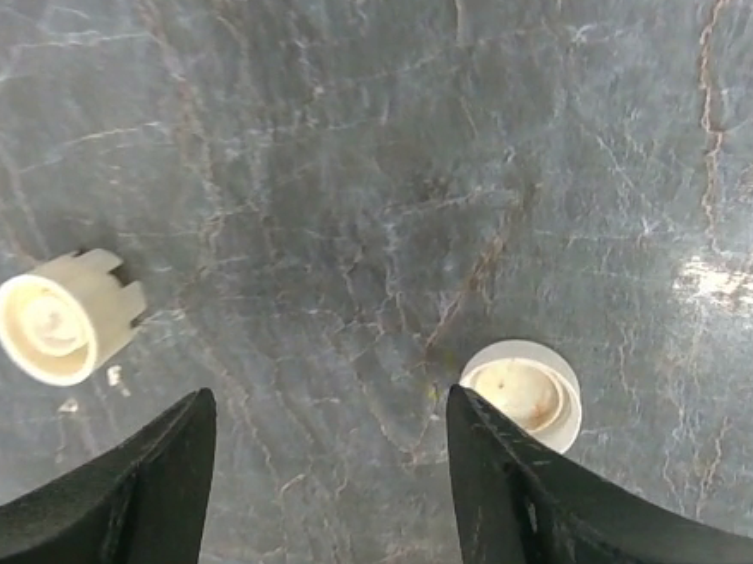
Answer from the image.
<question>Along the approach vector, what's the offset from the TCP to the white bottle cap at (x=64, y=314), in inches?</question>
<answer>1.3in</answer>
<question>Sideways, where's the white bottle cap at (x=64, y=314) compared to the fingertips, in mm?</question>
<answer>72mm to the left</answer>
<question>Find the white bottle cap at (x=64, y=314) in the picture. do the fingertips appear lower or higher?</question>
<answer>lower</answer>
